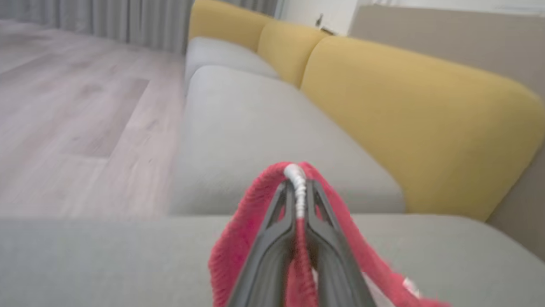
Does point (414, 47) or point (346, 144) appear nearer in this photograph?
point (346, 144)

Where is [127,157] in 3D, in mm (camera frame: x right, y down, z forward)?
(-574, 17, 1102)

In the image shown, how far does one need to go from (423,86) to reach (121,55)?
2616 millimetres

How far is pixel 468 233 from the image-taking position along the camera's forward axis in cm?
48.2

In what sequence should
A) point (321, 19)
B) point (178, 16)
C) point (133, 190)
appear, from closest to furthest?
point (133, 190) < point (321, 19) < point (178, 16)

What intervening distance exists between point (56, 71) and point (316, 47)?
5.318ft

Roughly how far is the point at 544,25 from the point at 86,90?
6.820ft

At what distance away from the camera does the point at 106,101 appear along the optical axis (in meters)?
1.535

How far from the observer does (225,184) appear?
1.678 feet

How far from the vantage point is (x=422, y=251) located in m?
0.383

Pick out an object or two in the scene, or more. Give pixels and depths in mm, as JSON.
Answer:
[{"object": "yellow backrest", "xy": [417, 117], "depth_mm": 743}]

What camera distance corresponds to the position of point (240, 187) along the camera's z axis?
0.512m

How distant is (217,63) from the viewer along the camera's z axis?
1.512 m

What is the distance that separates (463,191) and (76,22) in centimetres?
367.6

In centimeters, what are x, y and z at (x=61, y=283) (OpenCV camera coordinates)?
(-18.3, 11.3, 23.2)

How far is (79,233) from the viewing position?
0.292 m

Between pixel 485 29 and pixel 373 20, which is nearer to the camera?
pixel 485 29

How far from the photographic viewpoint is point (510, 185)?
692 mm
